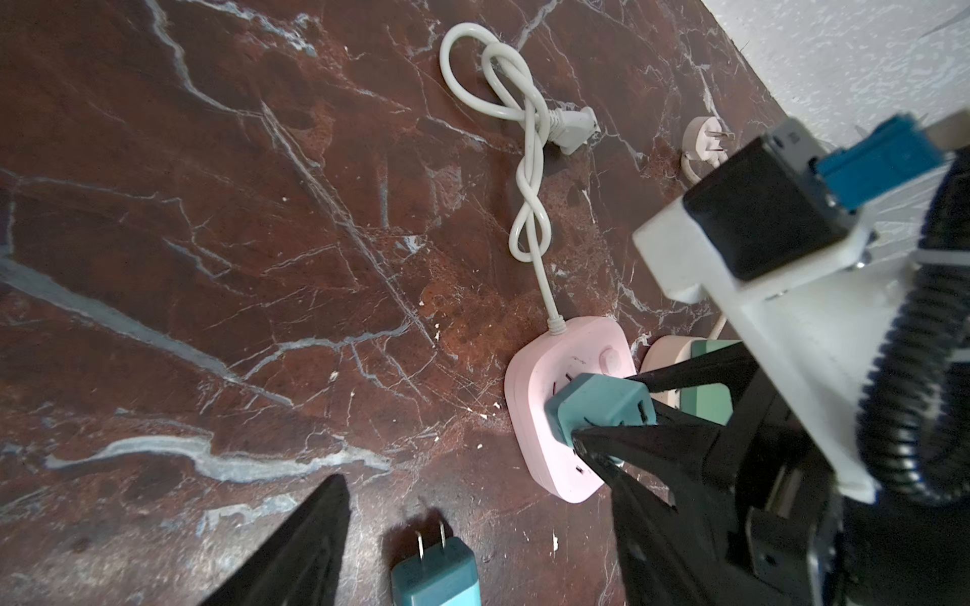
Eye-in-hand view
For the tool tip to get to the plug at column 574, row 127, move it 6.6 centimeters to the right, 8.3 centimeters up and 19.9 centimeters forward.
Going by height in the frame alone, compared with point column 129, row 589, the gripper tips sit higher.
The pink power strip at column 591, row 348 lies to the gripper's right.
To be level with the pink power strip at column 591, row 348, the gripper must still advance 12.7 centimeters.
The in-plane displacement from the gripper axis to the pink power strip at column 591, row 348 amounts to 7.4 centimeters to the right and 4.0 centimeters down.
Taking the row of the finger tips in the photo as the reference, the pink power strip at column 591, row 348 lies above it.
